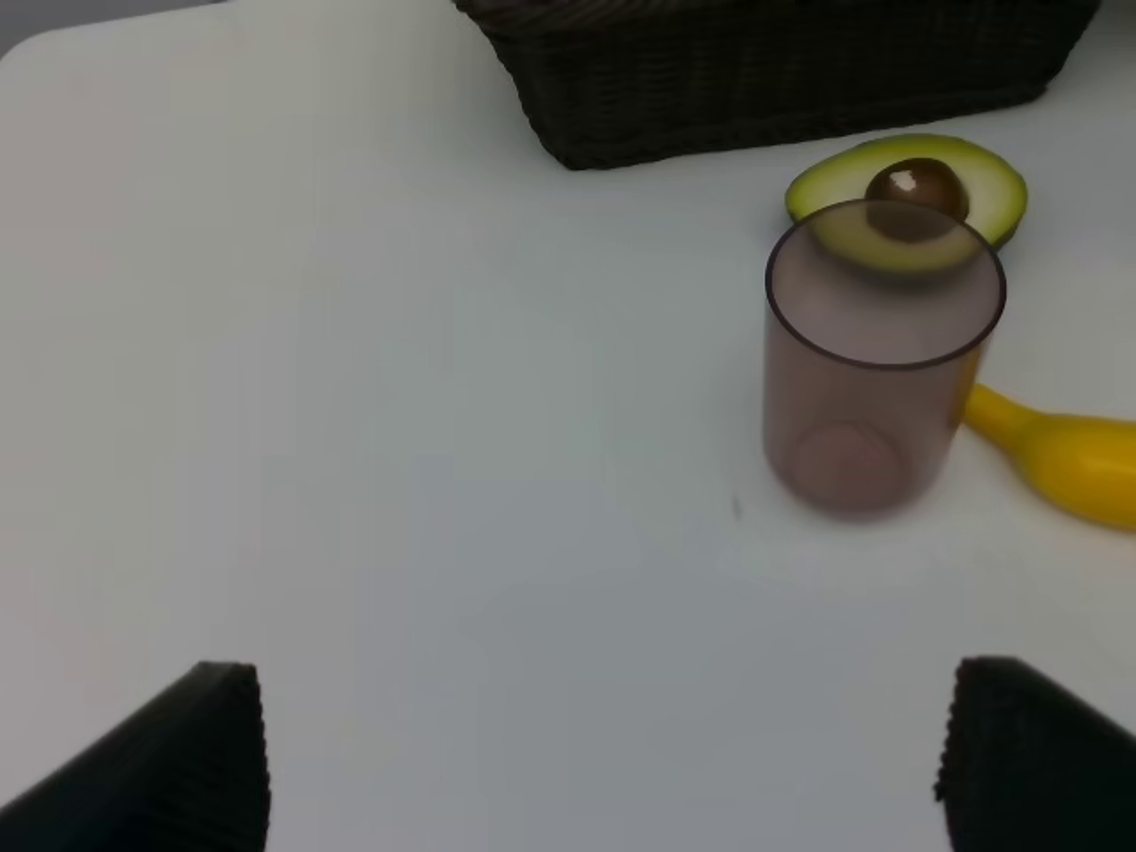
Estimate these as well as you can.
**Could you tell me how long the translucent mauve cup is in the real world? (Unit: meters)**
0.101m.

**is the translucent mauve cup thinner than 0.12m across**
Yep.

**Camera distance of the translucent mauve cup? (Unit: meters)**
0.344m.

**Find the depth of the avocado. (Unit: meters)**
0.413m.

